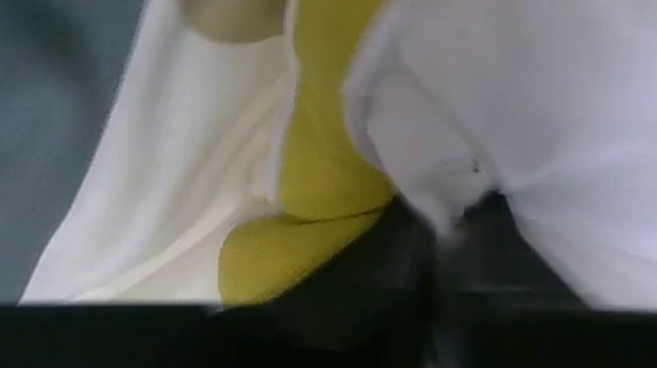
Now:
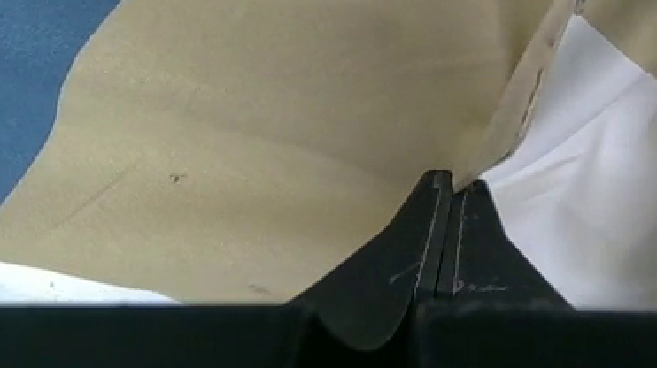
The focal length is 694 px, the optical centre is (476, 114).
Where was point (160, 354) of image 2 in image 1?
on the gripper
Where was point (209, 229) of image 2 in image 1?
out of view
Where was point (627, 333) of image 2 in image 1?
on the gripper
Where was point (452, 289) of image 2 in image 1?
on the gripper
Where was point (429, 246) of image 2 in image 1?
on the gripper
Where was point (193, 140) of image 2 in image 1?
out of view
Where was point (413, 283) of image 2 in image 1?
on the gripper
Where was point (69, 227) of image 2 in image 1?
out of view
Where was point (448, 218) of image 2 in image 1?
on the gripper
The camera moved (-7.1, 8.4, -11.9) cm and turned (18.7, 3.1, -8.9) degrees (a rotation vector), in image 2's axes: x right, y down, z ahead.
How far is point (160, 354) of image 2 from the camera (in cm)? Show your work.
In image 1: it moves with the camera, so can't triangulate
Depth by eye ≈ 3.2 cm
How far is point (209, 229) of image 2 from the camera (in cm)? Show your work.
In image 1: out of view, so can't triangulate
Depth by eye ≈ 21.0 cm
